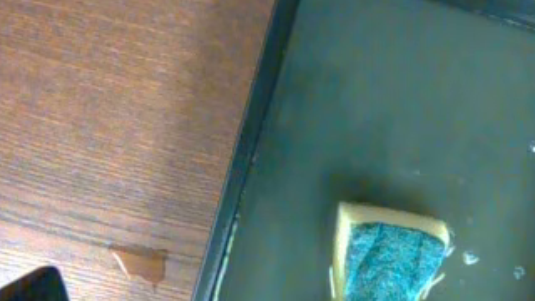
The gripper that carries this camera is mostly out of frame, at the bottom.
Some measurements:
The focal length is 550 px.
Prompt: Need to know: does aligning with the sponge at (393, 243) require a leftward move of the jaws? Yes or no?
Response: no

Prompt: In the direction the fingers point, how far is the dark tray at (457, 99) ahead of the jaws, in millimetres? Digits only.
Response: 191

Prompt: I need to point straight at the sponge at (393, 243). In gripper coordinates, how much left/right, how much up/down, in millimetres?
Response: 26 to the right / 106 down

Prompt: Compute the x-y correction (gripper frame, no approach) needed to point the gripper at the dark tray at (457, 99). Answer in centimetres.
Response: 6.2 to the right / 5.5 down

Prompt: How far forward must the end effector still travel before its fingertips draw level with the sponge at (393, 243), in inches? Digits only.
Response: 5.4

